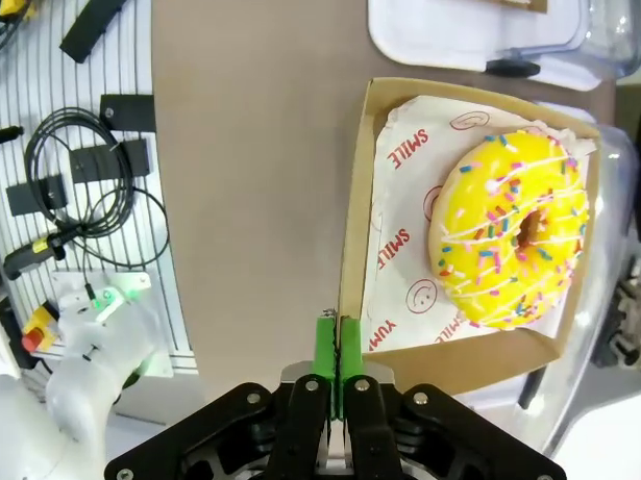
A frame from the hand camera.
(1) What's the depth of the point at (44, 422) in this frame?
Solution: 330 millimeters.
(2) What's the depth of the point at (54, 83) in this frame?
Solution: 500 millimeters.
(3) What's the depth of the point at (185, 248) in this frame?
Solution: 454 millimeters.
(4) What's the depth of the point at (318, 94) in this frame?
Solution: 392 millimeters.
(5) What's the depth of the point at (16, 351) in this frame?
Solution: 742 millimeters.
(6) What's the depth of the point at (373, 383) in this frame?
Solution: 109 millimeters.
